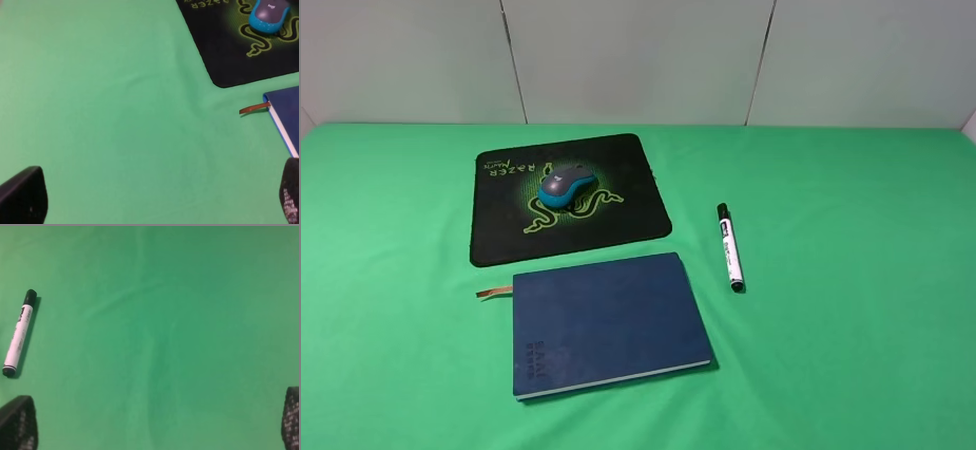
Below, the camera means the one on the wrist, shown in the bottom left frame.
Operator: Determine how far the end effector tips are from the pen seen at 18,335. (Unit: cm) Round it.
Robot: 36 centimetres.
